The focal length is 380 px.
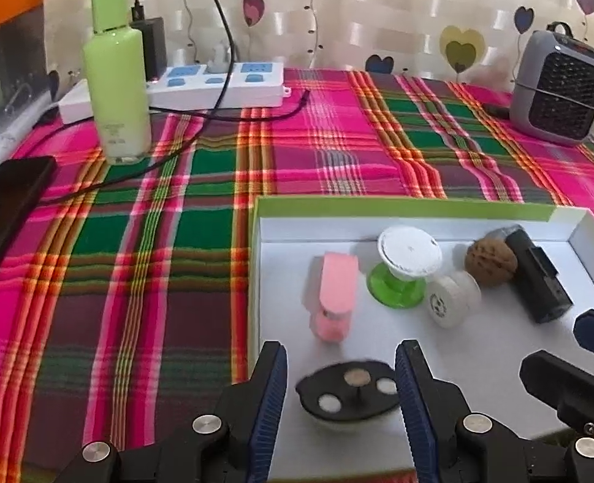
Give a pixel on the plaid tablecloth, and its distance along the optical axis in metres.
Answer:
(144, 280), 0.206 metres

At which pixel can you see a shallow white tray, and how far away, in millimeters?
(591, 231), 215 millimeters

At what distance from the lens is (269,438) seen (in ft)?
0.274

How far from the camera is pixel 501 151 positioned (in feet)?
1.116

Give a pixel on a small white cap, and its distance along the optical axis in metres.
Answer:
[453,299], 0.171 metres

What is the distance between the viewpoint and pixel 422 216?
21.9 centimetres

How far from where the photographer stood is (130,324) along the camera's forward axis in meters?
0.187

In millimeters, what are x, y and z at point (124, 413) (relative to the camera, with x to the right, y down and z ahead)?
(-83, 79, 151)

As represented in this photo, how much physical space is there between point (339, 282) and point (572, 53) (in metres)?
0.368

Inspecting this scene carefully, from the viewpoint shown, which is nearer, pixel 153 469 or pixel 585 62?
pixel 153 469

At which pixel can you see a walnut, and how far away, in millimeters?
[490,262], 194 millimeters

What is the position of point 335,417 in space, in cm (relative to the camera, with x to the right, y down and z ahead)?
(1.3, 6.7, 13.2)

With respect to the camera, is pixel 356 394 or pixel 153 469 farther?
pixel 356 394

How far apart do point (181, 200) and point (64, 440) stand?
17.2cm

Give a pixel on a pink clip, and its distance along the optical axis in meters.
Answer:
(334, 296), 0.173 meters

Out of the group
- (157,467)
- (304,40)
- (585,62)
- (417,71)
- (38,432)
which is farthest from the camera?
(417,71)

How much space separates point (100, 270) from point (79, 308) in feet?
0.092

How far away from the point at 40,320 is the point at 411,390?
8.12 inches

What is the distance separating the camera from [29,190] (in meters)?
0.242

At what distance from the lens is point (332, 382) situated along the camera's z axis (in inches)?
5.97

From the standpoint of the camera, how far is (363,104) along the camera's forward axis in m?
0.385

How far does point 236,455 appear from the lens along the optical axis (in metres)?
0.071

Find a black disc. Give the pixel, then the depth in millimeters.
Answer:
(349,394), 143 millimeters
